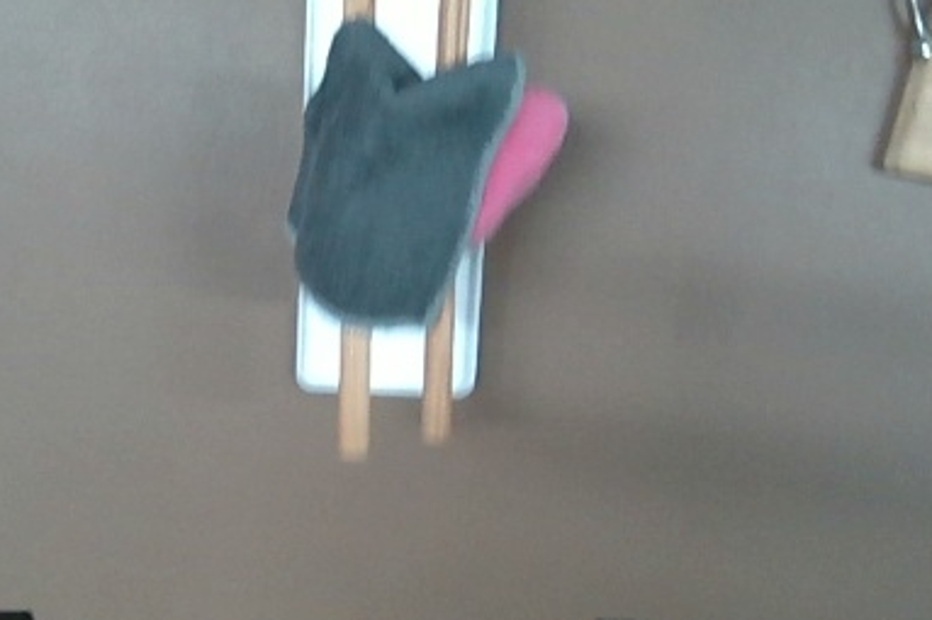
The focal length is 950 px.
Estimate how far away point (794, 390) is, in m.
0.559
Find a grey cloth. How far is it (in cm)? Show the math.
Position in the image: (397, 142)
Edges: (335, 315), (423, 78)
Size in the image = √((423 − 335)² + (315 − 78)²) = 253 px
True size ≈ 11.2 cm
Distance = focal length × true size / size in the image = 950 × 11.2 / 253 = 42.1 cm
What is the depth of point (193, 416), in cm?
57.3
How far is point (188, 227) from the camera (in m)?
0.554
